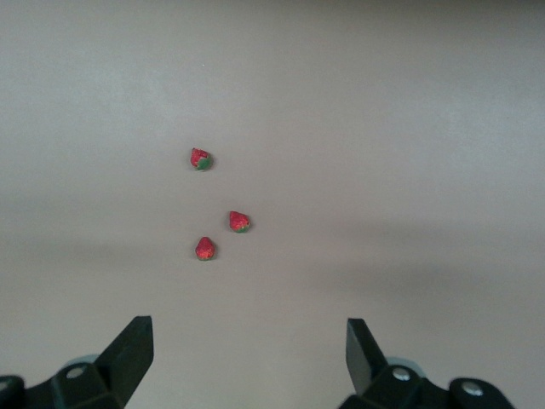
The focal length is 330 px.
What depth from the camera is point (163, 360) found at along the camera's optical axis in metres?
0.606

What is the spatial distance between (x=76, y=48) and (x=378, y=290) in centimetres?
64.2

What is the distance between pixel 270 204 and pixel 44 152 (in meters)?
0.390

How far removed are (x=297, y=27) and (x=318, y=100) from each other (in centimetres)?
11.6

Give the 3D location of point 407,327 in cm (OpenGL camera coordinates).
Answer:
(23.8, -21.8, -58.8)

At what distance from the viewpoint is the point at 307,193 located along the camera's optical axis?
0.556 m

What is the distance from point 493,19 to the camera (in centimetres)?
50.0

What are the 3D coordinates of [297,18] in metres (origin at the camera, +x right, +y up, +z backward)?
(0.036, 0.290, -0.507)

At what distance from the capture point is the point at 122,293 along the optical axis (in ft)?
1.930

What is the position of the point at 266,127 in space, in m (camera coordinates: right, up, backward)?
(-0.013, 0.128, -0.536)

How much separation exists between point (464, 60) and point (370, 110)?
0.535 ft

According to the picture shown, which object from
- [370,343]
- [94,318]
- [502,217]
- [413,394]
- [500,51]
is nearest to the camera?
[413,394]

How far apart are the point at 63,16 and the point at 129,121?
0.185 metres

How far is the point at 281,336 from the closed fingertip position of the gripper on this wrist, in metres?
0.467

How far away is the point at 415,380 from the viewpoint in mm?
102

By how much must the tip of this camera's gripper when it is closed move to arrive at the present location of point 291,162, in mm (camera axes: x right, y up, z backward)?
(39, 132, -383)

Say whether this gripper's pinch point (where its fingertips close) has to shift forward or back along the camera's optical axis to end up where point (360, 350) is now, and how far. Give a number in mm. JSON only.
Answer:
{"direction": "back", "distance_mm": 41}

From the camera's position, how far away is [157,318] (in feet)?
1.950

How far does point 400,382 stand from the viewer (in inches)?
3.97

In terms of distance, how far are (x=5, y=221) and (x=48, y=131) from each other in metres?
0.179

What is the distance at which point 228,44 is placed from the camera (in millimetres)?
516

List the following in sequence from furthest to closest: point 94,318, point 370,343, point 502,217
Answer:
point 94,318 > point 502,217 > point 370,343

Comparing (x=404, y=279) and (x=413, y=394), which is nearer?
(x=413, y=394)

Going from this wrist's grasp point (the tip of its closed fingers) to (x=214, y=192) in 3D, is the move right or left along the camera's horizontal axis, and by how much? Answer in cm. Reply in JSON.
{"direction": "left", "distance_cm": 9.1}

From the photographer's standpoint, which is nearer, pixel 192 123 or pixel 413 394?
pixel 413 394

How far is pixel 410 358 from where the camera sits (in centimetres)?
59.6
